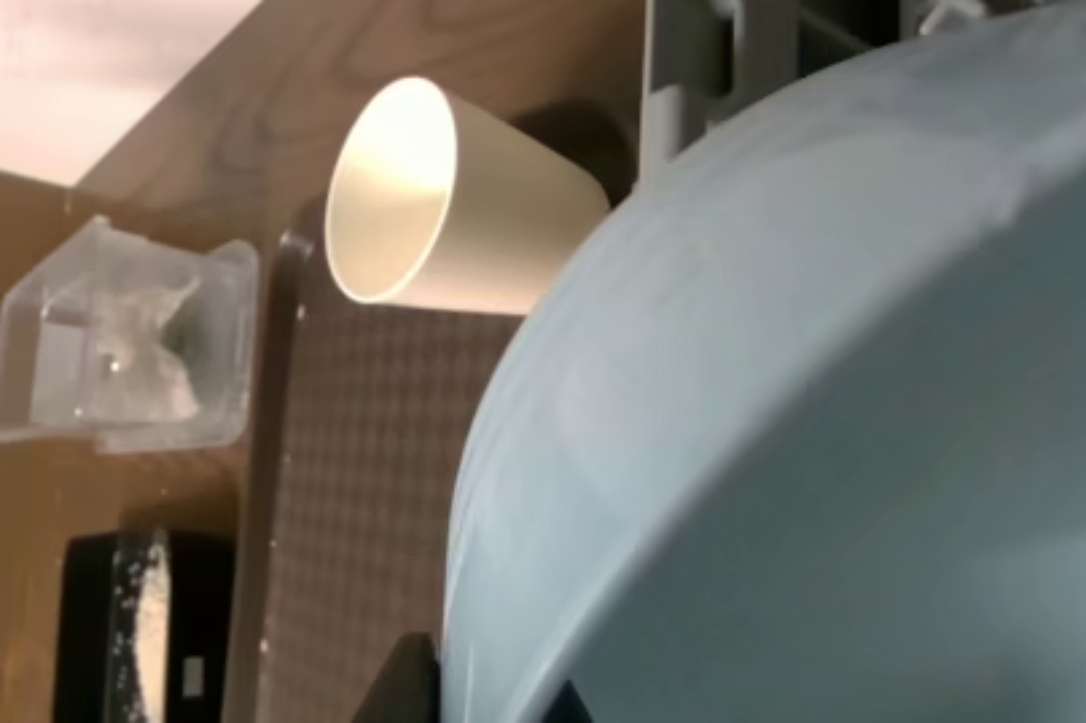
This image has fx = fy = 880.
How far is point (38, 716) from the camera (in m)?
0.918
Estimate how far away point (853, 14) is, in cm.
21.7
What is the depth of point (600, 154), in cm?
32.5
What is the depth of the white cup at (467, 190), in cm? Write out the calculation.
Actual size ≈ 6.7 cm
Opposite edges: (402, 304), (505, 125)
Apparent size = √((505 - 402)² + (304 - 125)²) = 207 px
Distance = focal length × actual size / apparent size = 880 × 6.7 / 207 = 28.5 cm
